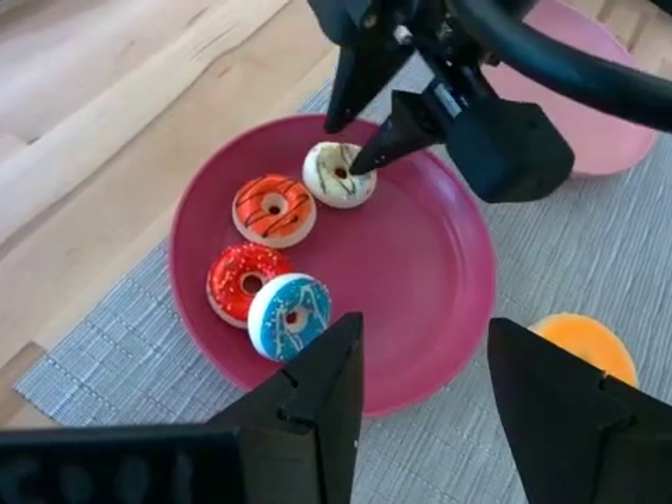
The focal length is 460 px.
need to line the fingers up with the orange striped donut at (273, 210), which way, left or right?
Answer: left
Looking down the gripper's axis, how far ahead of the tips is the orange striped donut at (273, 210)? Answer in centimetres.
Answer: about 19.5 centimetres
